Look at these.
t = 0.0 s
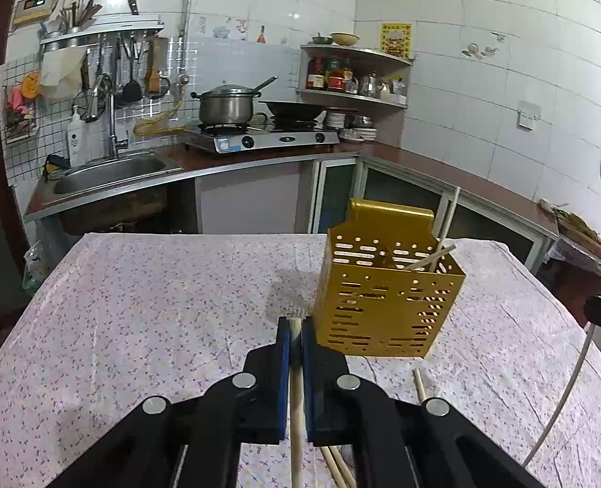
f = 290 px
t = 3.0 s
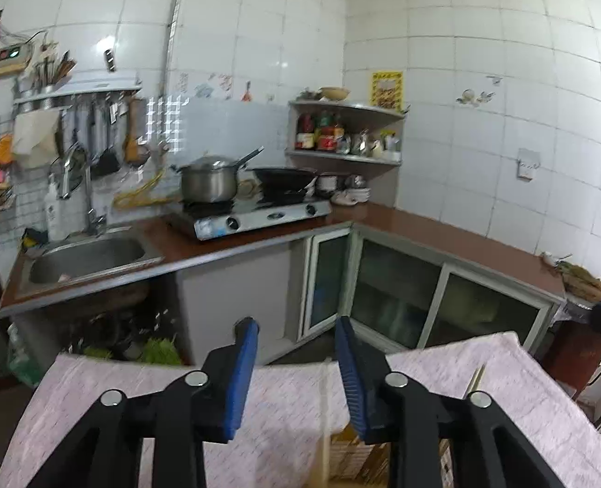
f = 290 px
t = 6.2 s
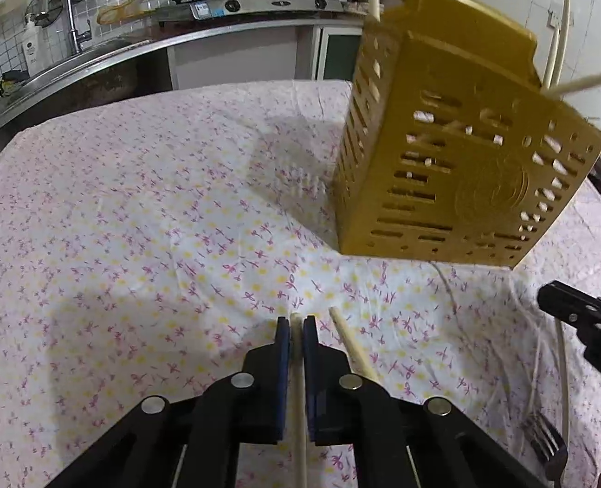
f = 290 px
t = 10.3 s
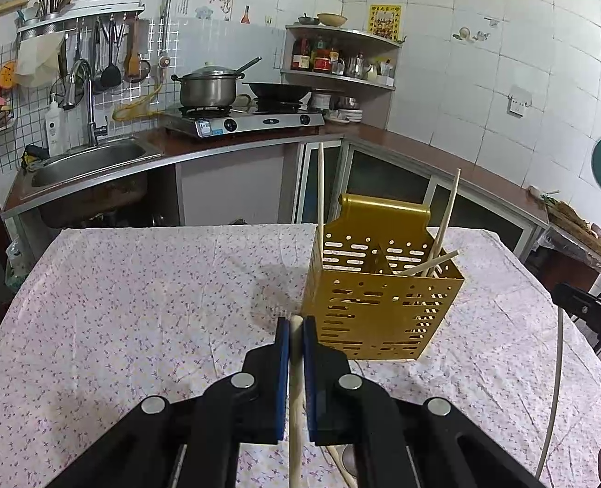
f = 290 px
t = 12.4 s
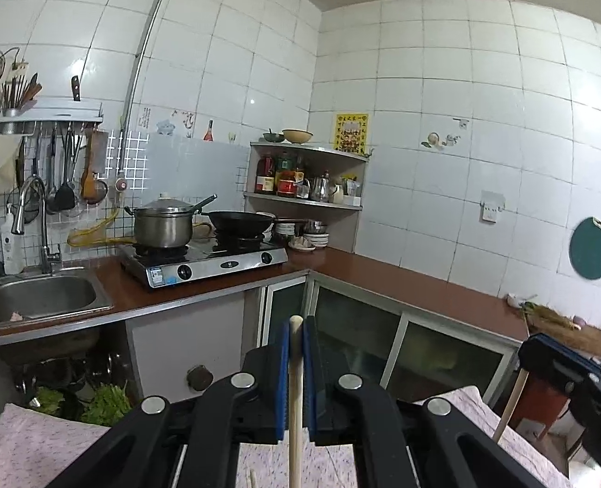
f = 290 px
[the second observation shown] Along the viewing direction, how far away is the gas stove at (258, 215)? 111.7 centimetres
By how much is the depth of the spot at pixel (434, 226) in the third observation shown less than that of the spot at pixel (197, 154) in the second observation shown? 120.7 centimetres
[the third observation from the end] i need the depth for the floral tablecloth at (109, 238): 16.0 centimetres
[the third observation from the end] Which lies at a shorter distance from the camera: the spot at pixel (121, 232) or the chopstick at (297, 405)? the chopstick at (297, 405)
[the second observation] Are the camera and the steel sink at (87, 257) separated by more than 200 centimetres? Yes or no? no
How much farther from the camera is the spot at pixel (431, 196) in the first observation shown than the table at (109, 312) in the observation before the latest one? 95.4 centimetres
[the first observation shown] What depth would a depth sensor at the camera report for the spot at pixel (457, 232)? 121.7 centimetres
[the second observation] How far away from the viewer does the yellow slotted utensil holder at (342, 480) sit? 26.3 centimetres
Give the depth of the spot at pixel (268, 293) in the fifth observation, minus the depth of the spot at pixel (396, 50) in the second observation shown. -32.8 centimetres
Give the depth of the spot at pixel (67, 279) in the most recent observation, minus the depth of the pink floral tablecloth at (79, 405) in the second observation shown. 51.6 centimetres
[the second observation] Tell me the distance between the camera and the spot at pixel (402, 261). 133.0 centimetres
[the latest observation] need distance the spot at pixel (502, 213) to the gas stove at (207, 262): 151.8 centimetres
